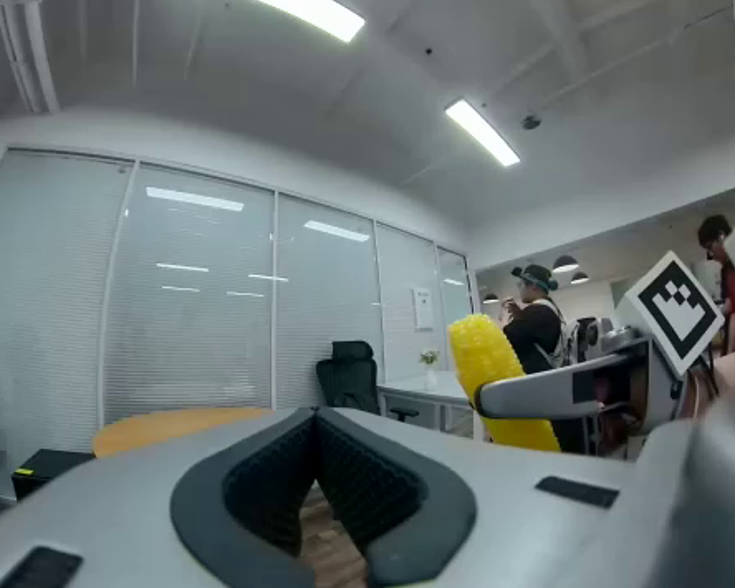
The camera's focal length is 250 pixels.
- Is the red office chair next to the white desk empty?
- The office chair next to the white desk is empty, but it is black, not red.
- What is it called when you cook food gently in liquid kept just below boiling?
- Simmering
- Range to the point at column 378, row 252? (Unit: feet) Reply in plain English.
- From where the picture was taken, the point at column 378, row 252 is about 8ft away.
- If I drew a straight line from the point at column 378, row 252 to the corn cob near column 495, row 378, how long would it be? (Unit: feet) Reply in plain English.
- Measured point to point, the point at column 378, row 252 and the corn cob near column 495, row 378 are 8ft apart.
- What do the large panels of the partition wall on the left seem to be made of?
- They seem to be made of glass, with blinds behind them.
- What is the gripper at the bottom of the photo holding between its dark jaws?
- It doesn't appear to be holding anything between its jaws.
